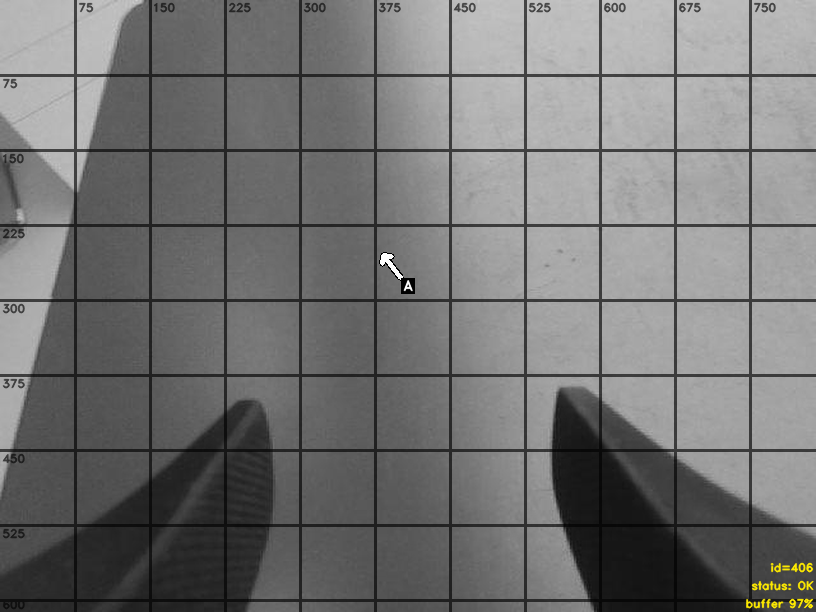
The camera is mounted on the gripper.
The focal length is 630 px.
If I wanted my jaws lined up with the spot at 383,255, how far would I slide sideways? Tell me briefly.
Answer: Estimate: 0.013 m to the left.
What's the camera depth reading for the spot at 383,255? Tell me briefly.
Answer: It's roughly 0.435 m from the lens.
